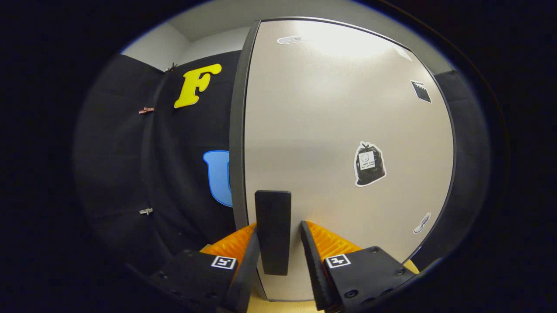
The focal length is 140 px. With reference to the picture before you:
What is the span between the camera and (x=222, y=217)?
60.5 cm

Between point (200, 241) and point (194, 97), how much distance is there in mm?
911

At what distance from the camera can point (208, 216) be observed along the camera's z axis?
1.972 feet

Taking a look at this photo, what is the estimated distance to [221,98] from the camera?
1.932ft

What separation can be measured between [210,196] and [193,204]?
4.98 inches

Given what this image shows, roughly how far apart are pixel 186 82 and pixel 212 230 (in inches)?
37.51

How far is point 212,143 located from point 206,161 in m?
0.099

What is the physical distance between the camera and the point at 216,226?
1.981 feet

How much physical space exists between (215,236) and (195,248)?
0.235 m

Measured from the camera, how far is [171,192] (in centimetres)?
58.9

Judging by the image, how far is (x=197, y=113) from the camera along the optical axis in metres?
0.593

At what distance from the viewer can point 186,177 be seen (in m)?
0.597

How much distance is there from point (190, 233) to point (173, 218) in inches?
5.38

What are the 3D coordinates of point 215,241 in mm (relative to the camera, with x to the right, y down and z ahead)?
(-359, 535, 605)

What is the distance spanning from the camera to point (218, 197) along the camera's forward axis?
0.603 meters

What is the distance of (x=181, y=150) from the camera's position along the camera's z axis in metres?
0.596

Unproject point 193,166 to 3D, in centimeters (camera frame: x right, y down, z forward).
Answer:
(-40.8, 5.0, 59.9)

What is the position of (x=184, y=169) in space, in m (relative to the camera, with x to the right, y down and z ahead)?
(-0.465, 0.067, 0.598)
